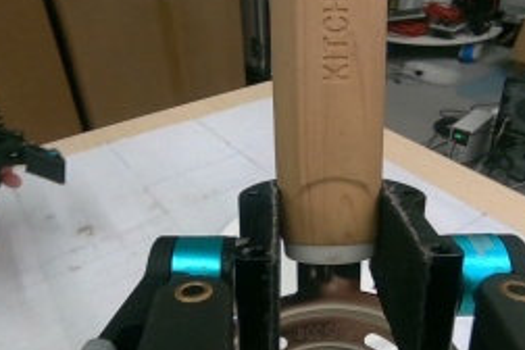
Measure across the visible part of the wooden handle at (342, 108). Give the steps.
True size ≈ 2.4 cm
Edges: (273, 108), (384, 108)
Size in pixels = 384 - 273 = 111 px
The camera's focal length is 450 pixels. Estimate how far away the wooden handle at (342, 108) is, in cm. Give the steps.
Depth = focal length × true size / size in pixels = 450 × 2.4 / 111 = 9.7 cm
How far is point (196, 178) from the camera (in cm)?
52.7
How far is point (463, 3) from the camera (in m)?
3.00
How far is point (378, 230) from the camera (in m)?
0.11
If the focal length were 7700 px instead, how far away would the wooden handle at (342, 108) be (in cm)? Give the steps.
Depth = focal length × true size / size in pixels = 7700 × 2.4 / 111 = 166.5 cm
